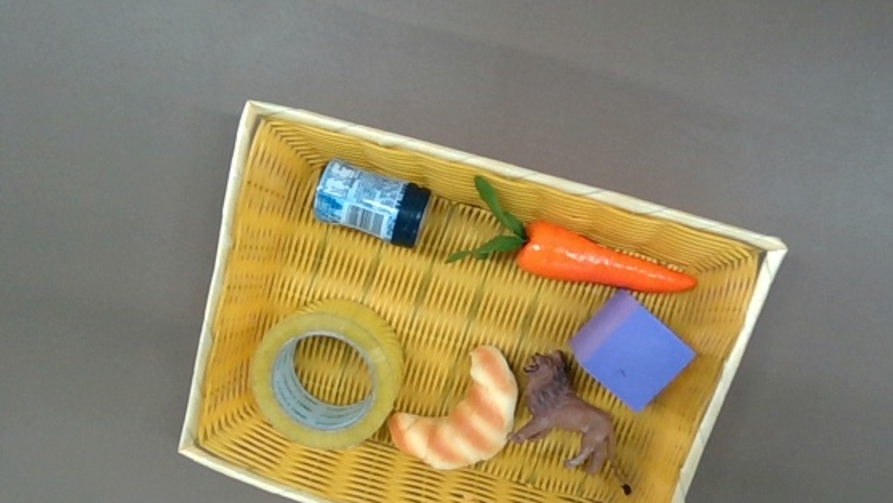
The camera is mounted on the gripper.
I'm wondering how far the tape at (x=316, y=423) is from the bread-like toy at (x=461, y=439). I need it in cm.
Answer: 11.6
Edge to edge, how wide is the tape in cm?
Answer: 11.8
